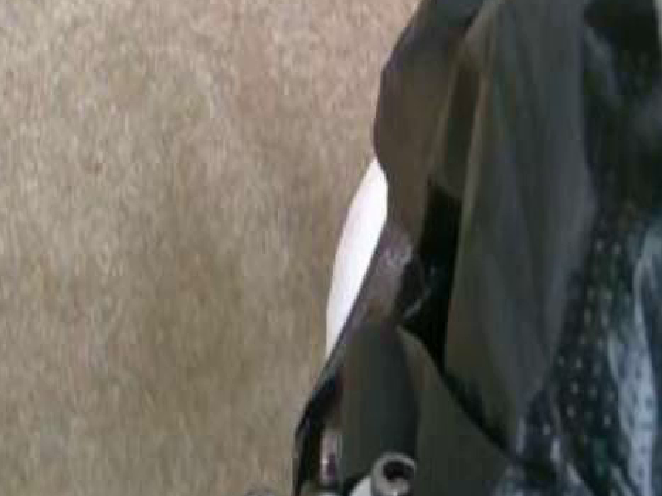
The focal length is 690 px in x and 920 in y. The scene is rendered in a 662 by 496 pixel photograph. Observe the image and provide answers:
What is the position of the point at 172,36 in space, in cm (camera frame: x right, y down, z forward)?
(-8.9, -9.0, 40.6)

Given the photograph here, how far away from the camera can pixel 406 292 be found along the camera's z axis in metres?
0.114

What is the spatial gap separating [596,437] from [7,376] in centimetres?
32.7

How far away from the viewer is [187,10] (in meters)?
0.413

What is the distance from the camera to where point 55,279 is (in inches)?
14.05

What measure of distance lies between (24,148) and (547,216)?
349 millimetres

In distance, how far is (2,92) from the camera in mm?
374

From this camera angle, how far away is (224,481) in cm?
35.0

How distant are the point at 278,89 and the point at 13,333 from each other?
175 mm

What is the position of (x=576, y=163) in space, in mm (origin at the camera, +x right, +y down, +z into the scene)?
(26, -7, 72)

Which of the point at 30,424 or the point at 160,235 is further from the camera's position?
the point at 160,235

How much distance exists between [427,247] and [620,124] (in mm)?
45

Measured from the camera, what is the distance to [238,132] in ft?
1.319

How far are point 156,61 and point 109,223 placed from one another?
7.7 cm

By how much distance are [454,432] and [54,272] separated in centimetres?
31.6

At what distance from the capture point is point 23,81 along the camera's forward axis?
0.379 metres

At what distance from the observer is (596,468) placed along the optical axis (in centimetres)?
7.0

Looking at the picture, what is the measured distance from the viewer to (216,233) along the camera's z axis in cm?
38.4

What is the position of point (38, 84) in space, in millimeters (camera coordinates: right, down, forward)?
(-153, -64, 380)
